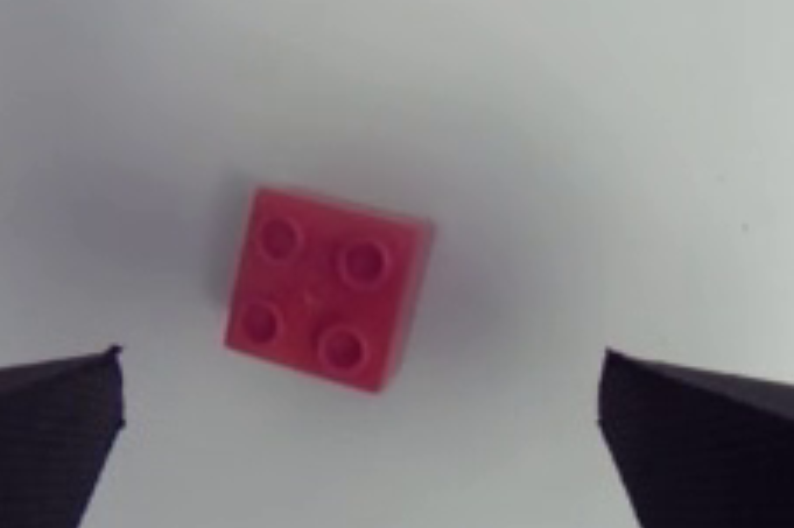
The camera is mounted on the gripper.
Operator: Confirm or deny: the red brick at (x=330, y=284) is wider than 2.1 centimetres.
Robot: yes
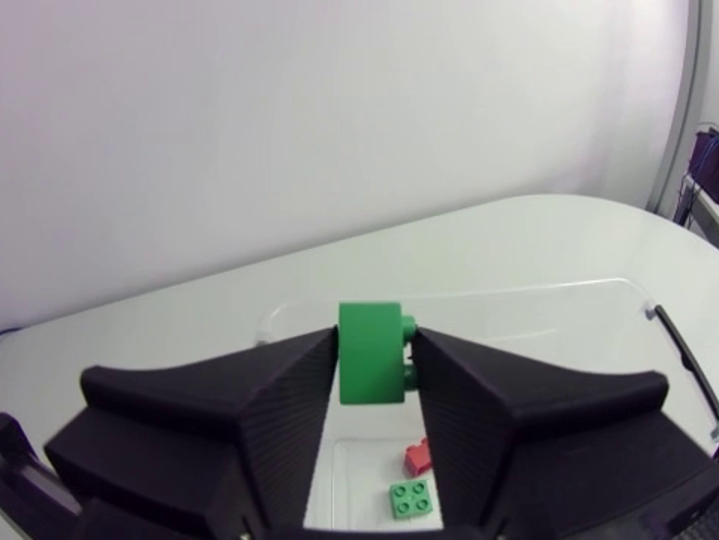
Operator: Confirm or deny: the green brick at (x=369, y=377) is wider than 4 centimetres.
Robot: no
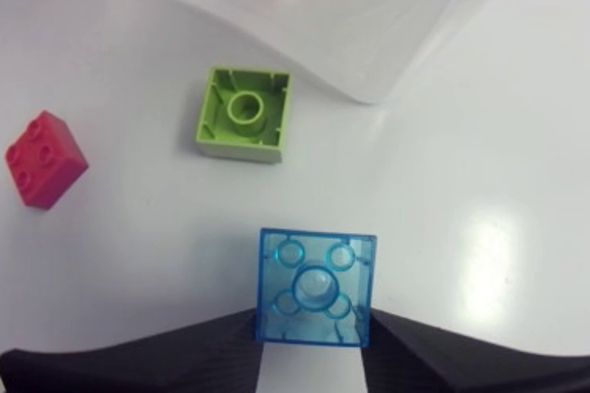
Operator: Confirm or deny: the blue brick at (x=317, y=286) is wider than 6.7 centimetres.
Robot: no
